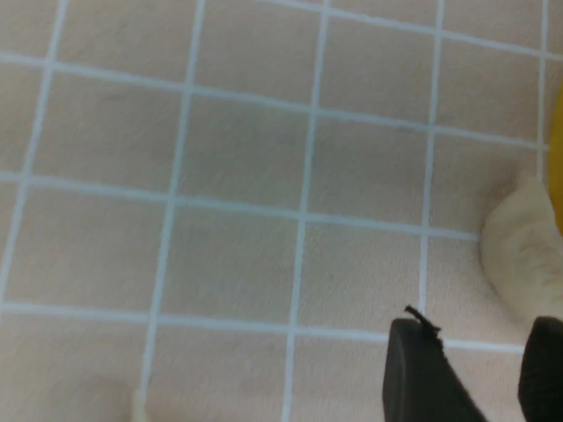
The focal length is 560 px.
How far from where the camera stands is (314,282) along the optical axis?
0.674 ft

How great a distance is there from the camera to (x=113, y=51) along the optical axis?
0.203 metres

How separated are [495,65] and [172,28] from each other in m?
0.134

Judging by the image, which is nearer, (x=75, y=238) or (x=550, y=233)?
(x=75, y=238)

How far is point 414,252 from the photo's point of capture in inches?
8.54

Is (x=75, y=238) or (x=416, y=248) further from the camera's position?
(x=416, y=248)

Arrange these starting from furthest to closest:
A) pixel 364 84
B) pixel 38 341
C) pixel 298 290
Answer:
1. pixel 364 84
2. pixel 298 290
3. pixel 38 341

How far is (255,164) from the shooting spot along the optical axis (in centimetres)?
20.8

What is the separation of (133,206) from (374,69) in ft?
0.358

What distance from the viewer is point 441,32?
0.236m

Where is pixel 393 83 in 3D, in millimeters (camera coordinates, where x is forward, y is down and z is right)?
(227, -51, 45)

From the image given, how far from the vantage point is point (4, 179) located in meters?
0.186

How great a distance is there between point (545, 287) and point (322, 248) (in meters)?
0.083

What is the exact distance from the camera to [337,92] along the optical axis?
221 millimetres

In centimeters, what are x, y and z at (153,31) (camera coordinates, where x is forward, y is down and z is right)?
(20.7, -6.7, -4.7)

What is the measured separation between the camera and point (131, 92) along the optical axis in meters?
0.202

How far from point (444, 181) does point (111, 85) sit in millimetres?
132

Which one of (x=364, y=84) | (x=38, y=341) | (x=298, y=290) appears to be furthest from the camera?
(x=364, y=84)

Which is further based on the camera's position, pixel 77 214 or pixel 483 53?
pixel 483 53

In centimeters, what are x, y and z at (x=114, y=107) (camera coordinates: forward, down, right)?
(19.9, -3.7, -6.0)

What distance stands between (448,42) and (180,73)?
0.367ft

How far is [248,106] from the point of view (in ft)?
0.693

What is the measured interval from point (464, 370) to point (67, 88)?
0.178 metres
